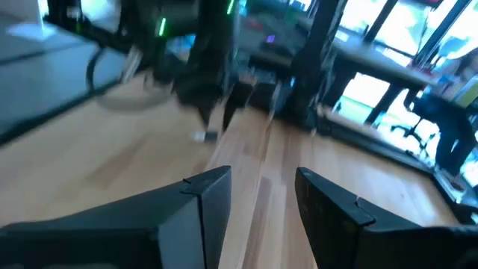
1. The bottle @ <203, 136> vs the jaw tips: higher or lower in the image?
higher
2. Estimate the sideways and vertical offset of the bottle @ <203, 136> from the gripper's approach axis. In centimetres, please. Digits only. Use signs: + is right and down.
(-8.2, 9.8)
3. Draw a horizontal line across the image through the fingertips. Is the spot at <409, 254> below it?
yes
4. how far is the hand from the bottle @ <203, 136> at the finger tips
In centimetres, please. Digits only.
32.9
